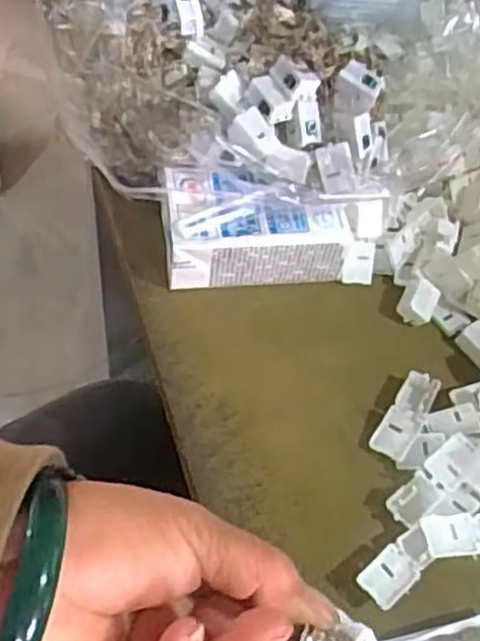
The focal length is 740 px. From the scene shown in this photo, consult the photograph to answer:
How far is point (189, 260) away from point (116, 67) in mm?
122

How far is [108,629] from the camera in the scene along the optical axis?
0.812ft

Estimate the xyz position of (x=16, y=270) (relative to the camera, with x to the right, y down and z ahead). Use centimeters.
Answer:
(-38.9, -8.7, 127.1)

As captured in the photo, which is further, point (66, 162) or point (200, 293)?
point (66, 162)

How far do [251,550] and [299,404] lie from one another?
0.537 feet

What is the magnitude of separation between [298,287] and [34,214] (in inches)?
40.05

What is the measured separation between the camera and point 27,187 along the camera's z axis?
4.532ft

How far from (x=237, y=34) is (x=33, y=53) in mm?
1261

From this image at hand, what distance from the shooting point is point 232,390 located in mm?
411

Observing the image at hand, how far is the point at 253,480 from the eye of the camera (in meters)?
0.383

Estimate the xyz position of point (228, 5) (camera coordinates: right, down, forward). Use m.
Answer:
(-0.007, -0.195, 0.448)

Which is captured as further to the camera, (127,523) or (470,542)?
(470,542)

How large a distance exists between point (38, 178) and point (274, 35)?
3.441 ft

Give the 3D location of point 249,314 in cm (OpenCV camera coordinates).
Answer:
(0.6, -0.4, 43.9)

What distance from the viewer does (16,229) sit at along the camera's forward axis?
52.54 inches

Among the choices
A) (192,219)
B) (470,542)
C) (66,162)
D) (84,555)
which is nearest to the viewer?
(84,555)

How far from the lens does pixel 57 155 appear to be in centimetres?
141.6

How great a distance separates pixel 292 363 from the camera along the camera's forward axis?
16.70 inches

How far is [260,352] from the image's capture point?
0.426 m

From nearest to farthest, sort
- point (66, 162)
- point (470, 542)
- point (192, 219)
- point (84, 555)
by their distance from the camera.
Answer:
point (84, 555), point (470, 542), point (192, 219), point (66, 162)

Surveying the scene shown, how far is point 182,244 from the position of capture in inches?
16.13

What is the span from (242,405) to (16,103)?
4.307 ft
